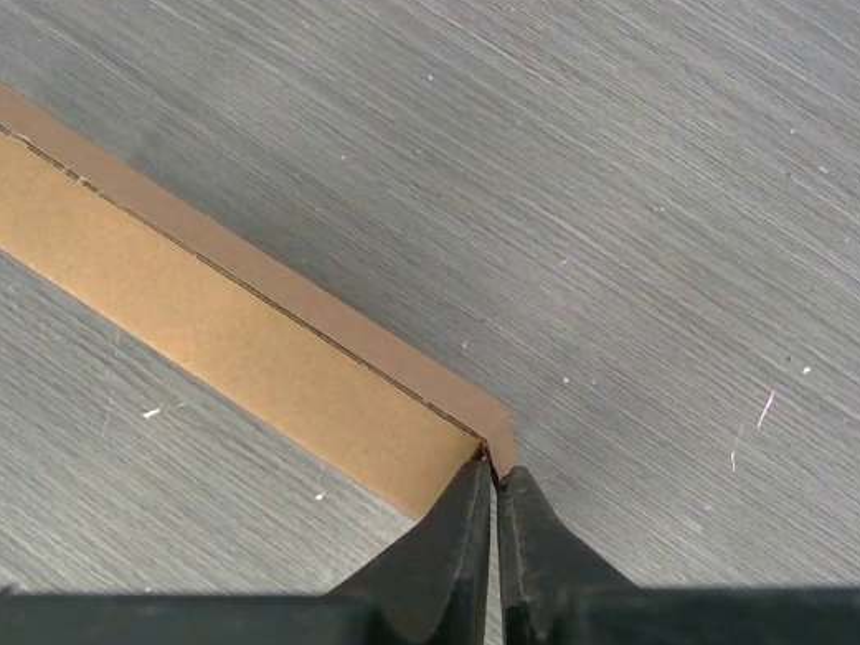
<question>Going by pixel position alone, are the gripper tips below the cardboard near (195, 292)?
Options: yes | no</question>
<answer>yes</answer>
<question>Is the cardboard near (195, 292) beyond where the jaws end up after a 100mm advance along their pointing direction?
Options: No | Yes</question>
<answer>No</answer>
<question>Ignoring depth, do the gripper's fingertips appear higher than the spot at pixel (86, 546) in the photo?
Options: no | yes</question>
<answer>yes</answer>
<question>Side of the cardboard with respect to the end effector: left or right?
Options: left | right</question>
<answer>left</answer>
